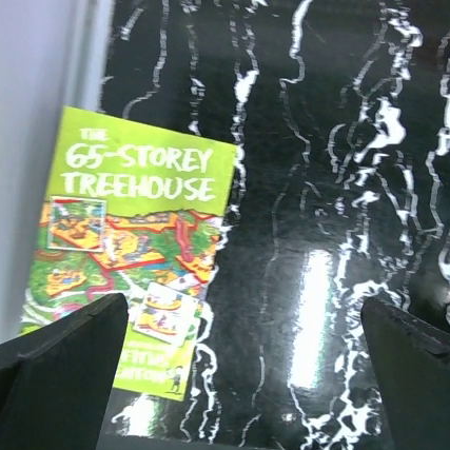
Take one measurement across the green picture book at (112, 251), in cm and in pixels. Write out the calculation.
True size ≈ 12.8 cm
Edges: (38, 235), (210, 272)
Size in the image = √((210 − 38)² + (272 − 235)²) = 176 px
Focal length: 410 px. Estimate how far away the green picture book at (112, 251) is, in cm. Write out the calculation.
Depth = focal length × true size ÷ size in the image = 410 × 12.8 ÷ 176 = 29.8 cm
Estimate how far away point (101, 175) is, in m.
0.298
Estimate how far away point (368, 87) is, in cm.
34.1
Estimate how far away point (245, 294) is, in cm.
34.2
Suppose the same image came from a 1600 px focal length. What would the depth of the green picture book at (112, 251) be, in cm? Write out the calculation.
Depth = focal length × true size ÷ size in the image = 1600 × 12.8 ÷ 176 = 116.4 cm
